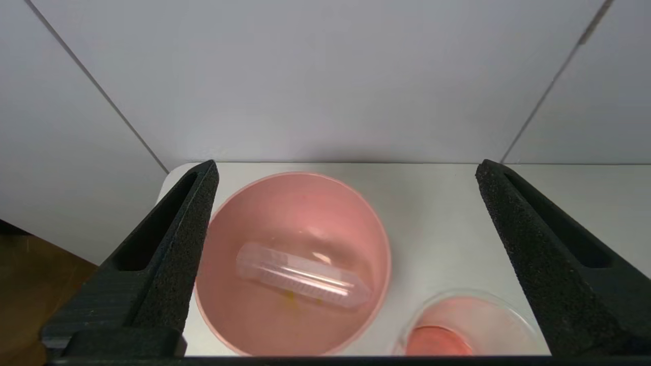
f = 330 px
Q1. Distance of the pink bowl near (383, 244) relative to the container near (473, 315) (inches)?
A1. About 3.1 inches.

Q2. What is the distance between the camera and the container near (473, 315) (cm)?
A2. 23.1 centimetres, roughly.

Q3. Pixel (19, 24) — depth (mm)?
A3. I'd say 248 millimetres.

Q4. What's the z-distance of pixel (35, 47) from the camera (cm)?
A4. Around 26.5 centimetres.

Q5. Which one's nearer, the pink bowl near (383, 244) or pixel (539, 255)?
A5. I'd say pixel (539, 255).

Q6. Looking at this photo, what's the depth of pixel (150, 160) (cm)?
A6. It's roughly 40.1 centimetres from the lens.

